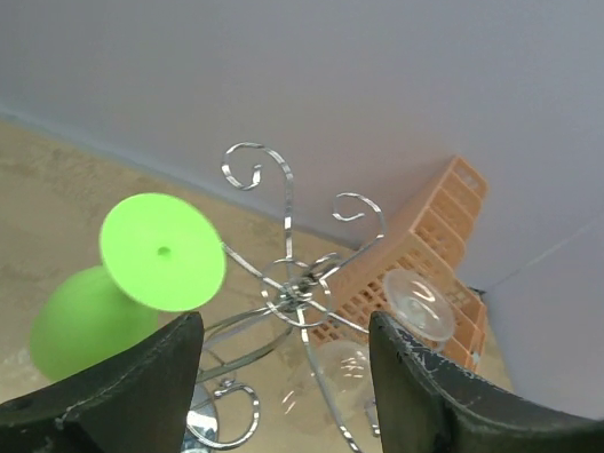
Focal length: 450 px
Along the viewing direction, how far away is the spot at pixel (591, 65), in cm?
I'd say 67.6 cm.

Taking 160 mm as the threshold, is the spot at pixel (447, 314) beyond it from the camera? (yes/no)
yes

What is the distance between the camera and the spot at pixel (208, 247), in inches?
Roughly 10.8 in from the viewpoint.

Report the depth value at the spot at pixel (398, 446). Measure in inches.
Close to 3.9 in.

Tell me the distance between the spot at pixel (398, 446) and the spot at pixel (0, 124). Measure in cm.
About 74.8 cm apart.

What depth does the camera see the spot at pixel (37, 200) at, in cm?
Its depth is about 61.0 cm.

